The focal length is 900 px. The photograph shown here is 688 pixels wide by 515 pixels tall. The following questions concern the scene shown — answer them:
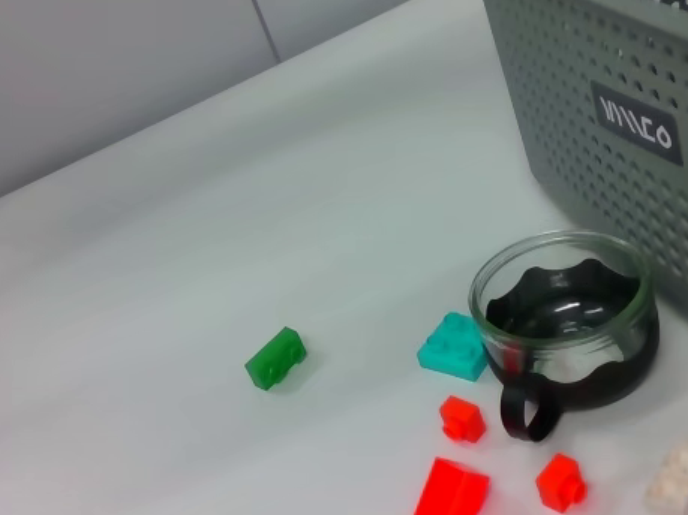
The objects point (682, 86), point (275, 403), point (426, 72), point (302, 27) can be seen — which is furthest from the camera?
point (302, 27)

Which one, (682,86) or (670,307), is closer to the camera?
(682,86)

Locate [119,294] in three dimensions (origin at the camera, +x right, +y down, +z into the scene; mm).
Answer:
(-144, 24, 587)

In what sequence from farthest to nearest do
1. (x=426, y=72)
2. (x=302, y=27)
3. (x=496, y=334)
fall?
(x=302, y=27), (x=426, y=72), (x=496, y=334)

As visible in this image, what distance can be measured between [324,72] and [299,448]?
1.313 feet

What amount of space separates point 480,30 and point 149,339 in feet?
1.178

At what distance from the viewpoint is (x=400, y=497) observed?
0.385m

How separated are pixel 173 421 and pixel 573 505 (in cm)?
21.5

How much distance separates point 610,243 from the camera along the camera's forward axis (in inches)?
15.60

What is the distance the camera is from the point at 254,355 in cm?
49.2

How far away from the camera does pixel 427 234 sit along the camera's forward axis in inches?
20.60

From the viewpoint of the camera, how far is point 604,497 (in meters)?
0.351

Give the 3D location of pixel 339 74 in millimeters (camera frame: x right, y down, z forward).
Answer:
(-4, -148, 734)

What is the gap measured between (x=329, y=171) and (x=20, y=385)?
0.238 metres

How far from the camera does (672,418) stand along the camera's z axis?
36.9cm

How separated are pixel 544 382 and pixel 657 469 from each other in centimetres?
5.3

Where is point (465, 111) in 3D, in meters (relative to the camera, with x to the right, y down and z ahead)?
(0.083, -0.099, 0.617)

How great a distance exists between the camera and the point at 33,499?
46.4 centimetres

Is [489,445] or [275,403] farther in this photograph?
[275,403]

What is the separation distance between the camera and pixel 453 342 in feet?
1.419

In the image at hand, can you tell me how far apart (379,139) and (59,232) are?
0.825ft

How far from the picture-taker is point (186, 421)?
0.470 meters

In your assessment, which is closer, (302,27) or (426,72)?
(426,72)
